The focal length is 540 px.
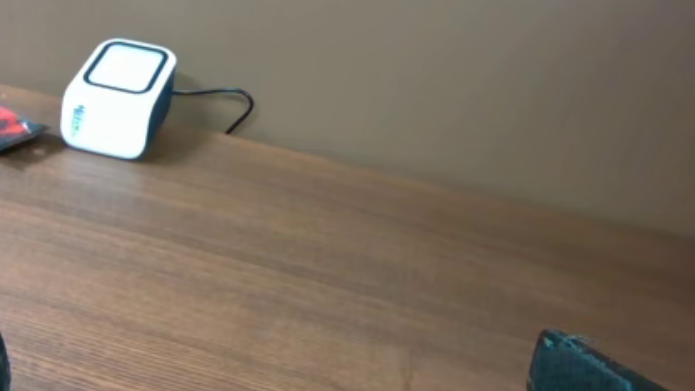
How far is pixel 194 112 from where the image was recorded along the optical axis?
2.111 feet

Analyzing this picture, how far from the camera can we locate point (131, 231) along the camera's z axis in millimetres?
424

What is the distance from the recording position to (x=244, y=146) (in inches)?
24.19

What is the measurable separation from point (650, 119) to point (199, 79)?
505 millimetres

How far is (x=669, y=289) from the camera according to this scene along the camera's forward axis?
56.3cm

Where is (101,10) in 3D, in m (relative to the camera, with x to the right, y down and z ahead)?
(-0.286, -0.215, 0.585)

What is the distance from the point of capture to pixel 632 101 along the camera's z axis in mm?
625

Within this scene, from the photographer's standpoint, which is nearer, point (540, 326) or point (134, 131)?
point (540, 326)

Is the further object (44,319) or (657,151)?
(657,151)

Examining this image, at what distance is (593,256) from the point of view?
1.928 ft

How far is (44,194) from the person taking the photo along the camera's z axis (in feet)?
1.43

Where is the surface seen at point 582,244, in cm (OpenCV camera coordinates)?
(23.9, 4.9, 60.4)

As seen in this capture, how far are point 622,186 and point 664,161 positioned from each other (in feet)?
0.16

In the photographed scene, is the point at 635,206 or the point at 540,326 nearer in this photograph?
the point at 540,326

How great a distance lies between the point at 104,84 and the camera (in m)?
0.51

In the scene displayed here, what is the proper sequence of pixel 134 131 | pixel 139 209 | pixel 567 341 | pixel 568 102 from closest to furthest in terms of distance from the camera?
pixel 567 341 < pixel 139 209 < pixel 134 131 < pixel 568 102

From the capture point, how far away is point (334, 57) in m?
0.61

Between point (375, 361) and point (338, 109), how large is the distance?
1.110ft

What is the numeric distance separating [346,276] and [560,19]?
1.179 ft

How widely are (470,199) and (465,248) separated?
0.11 metres

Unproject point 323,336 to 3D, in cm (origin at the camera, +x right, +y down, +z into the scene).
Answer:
(-1.8, 9.6, 38.1)

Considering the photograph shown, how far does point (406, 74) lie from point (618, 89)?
22.4 centimetres

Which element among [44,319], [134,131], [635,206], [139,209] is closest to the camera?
[44,319]
